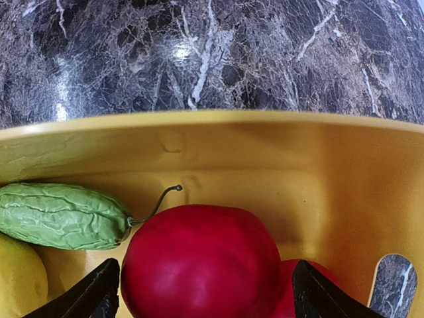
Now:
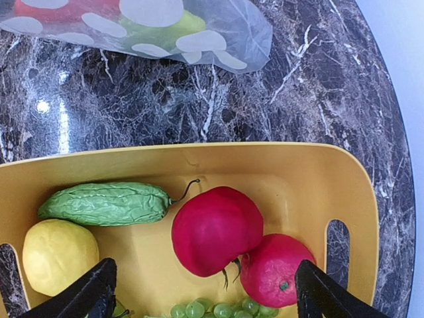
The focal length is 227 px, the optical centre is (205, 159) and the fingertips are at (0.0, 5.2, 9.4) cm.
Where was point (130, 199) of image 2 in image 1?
[64, 218]
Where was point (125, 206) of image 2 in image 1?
[57, 228]
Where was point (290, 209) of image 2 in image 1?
[321, 224]
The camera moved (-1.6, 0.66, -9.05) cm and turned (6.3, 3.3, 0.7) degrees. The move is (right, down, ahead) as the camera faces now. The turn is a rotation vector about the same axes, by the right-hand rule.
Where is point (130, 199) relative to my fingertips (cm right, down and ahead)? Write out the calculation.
In image 1: (64, 218)
Lens distortion: too large to triangulate
Estimated depth ≈ 18.3 cm
Right of the camera ≈ -6.3 cm
Down from the camera ≈ 3.4 cm
Offset = (right, down, depth) - fingertips = (-6.3, 3.4, 18.3) - (0.0, 5.2, 9.4) = (-6.3, -1.8, 8.9) cm
Would the fingertips close on that exact spot? no
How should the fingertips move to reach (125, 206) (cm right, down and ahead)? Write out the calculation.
In image 1: (57, 228)
Lens distortion: too large to triangulate
Estimated depth ≈ 18.1 cm
Right of the camera ≈ -6.8 cm
Down from the camera ≈ 4.0 cm
Offset = (right, down, depth) - fingertips = (-6.8, 4.0, 18.1) - (0.0, 5.2, 9.4) = (-6.8, -1.2, 8.7) cm
Would the fingertips close on that exact spot? no
